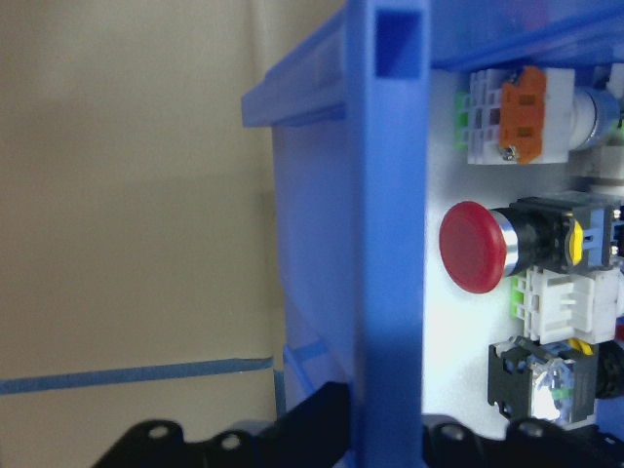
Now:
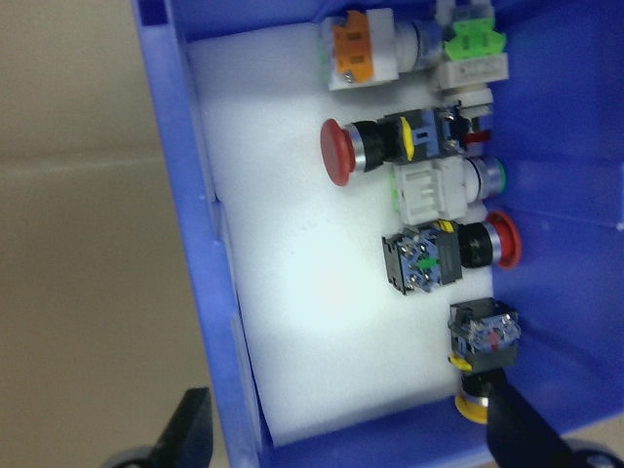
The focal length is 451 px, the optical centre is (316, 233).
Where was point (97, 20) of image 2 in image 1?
out of view
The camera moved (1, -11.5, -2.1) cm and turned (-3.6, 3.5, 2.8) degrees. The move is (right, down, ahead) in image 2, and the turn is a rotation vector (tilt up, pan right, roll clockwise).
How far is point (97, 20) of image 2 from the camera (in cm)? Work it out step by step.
In image 1: out of view, so can't triangulate
Estimated depth ≈ 25.8 cm
